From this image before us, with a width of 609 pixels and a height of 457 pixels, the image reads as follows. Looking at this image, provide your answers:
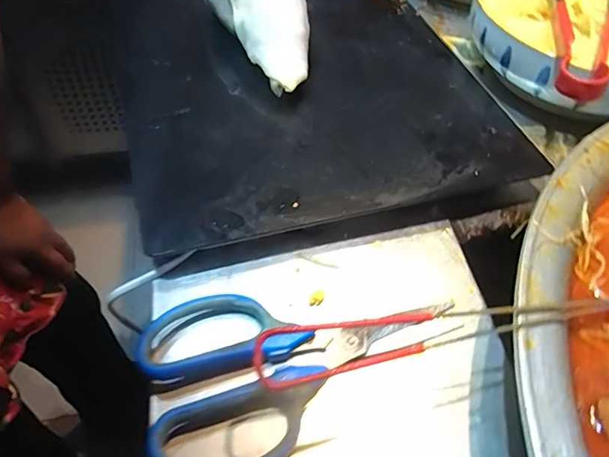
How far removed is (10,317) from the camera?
22.40 inches

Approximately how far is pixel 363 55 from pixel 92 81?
0.835 m

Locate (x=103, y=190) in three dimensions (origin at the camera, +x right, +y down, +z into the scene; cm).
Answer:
(-51.0, -9.6, 125.6)

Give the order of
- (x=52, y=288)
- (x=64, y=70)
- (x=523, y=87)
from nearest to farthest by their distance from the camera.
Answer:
(x=523, y=87) < (x=52, y=288) < (x=64, y=70)

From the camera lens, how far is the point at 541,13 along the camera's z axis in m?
0.445

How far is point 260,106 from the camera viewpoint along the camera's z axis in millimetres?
423

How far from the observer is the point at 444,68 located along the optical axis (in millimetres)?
436

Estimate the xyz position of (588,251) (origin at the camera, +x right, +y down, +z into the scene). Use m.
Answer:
(0.176, 0.014, 0.280)

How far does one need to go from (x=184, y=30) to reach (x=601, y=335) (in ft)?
1.619

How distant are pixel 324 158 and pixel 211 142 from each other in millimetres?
82

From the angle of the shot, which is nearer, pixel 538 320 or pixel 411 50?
pixel 538 320

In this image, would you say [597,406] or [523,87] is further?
[523,87]

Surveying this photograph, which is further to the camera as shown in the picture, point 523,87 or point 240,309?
point 523,87

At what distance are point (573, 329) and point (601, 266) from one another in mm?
53

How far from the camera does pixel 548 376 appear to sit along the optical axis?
0.216 m

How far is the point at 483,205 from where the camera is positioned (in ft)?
1.156

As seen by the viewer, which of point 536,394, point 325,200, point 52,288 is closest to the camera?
point 536,394

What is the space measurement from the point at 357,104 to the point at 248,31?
103 mm

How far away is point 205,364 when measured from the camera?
256 mm

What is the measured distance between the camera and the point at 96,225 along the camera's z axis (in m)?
1.237

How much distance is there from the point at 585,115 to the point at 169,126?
360 mm

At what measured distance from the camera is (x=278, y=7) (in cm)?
38.7

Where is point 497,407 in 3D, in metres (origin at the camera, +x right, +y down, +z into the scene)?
(0.111, 0.103, 0.263)
